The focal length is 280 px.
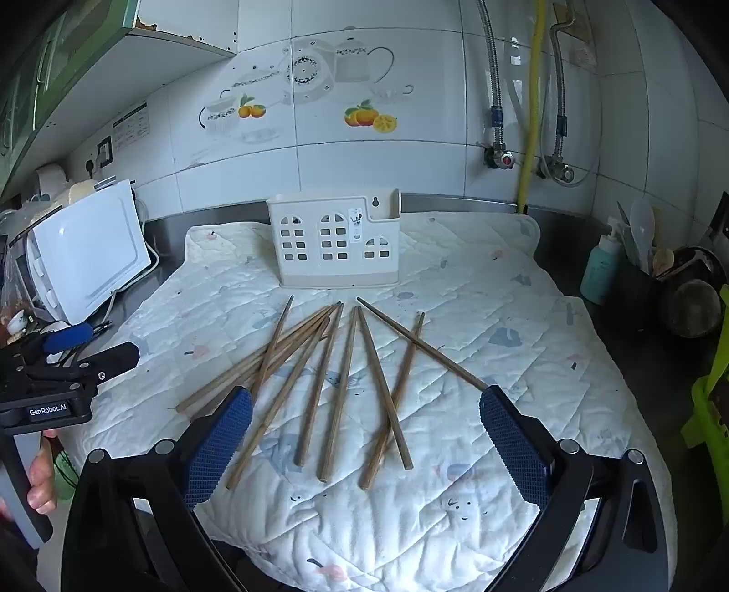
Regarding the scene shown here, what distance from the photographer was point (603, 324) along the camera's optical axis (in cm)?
33.7

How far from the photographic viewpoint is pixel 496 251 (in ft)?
1.694

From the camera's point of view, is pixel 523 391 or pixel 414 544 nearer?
pixel 414 544

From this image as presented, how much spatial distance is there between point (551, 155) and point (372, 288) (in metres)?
0.455

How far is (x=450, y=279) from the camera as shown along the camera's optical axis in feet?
1.471

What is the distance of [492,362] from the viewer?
28.5 centimetres

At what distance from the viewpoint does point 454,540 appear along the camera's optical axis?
139 millimetres

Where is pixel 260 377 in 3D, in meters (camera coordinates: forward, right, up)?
(0.282, -0.110, -0.073)

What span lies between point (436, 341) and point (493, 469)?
0.552 ft

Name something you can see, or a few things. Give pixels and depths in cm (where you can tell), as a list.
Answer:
- white appliance (91, 251)
- green rack (711, 401)
- white quilted mat (479, 319): 35.3 cm
- teal bottle (600, 269): 35.9 cm
- cream utensil holder (335, 244): 39.9 cm

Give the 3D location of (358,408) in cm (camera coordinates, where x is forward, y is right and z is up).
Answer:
(24.9, -0.4, -9.1)

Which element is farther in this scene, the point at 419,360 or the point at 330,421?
the point at 419,360

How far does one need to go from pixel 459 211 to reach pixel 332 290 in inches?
11.55

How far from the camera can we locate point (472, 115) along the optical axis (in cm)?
40.8

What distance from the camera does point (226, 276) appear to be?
0.489 metres

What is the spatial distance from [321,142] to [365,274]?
0.956ft

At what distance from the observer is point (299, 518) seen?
0.160 m

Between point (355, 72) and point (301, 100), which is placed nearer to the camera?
point (355, 72)
